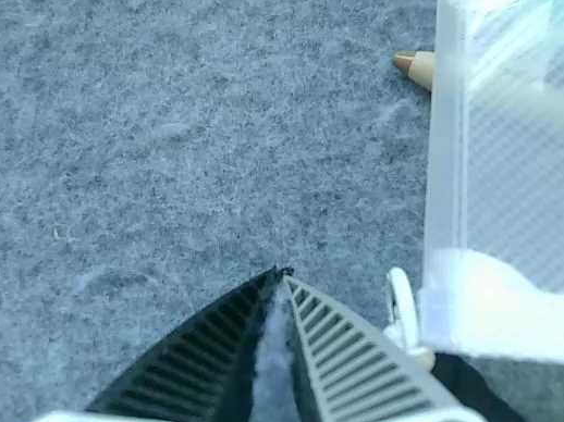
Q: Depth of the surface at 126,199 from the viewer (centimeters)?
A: 15.7
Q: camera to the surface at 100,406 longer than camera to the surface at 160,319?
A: nope
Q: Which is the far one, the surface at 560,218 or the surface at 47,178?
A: surface at 47,178
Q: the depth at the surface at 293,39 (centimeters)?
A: 14.8
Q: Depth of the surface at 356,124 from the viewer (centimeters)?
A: 14.0
